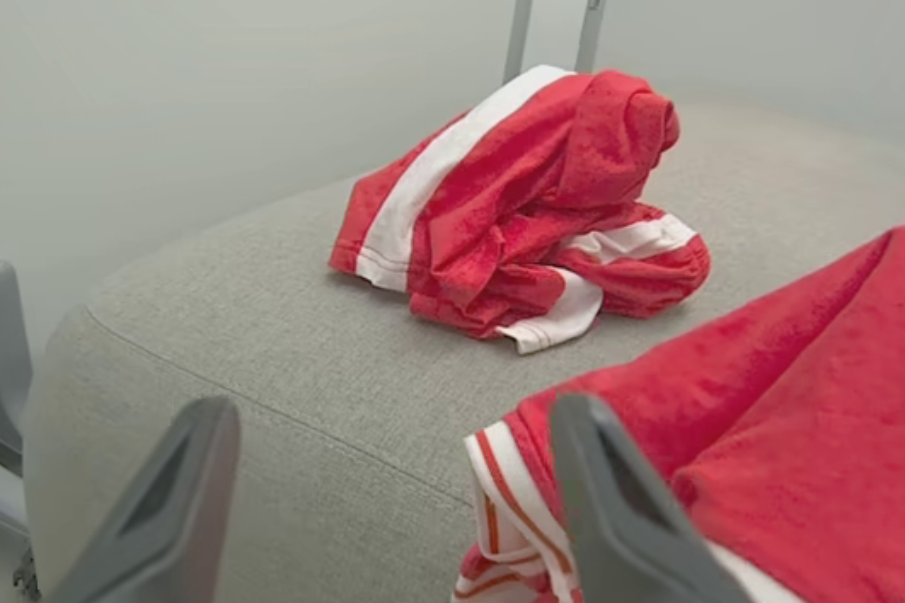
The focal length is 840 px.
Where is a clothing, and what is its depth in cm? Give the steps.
Position in the image: (507, 229)
Edge pixels: (341, 270), (648, 173)
Span in the image = sqrt((648 - 341)^2 + (270 - 173)^2) = 322 px
True span: about 17.6 cm
Distance = focal length * true span / span in the image = 840 * 17.6 / 322 = 45.9 cm
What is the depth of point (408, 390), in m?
0.416
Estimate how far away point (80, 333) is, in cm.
49.8
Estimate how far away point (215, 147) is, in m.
0.954
